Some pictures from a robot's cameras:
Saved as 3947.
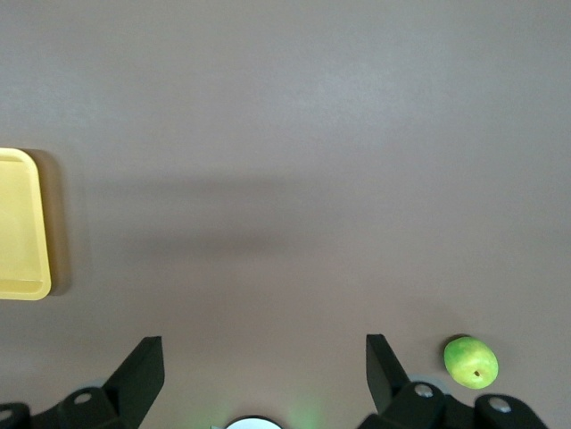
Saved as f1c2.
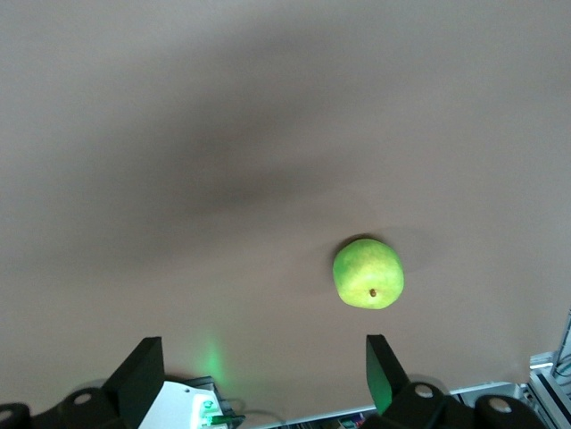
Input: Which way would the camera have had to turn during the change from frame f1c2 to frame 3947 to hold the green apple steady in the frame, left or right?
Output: Right.
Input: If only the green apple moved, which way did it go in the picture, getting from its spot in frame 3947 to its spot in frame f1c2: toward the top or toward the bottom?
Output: Toward the top.
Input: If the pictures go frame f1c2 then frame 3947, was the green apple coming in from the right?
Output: No.
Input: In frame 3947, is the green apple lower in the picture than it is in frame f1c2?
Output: Yes.
